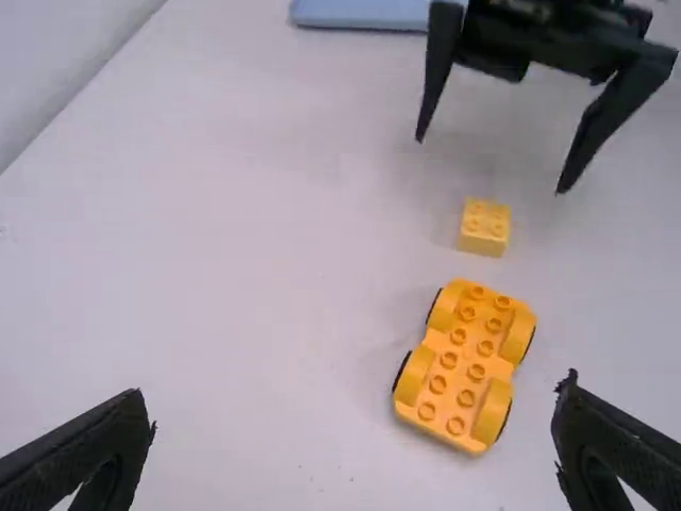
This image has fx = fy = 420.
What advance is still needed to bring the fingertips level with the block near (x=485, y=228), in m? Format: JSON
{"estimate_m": 0.198}
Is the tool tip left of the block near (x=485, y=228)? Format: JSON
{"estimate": true}
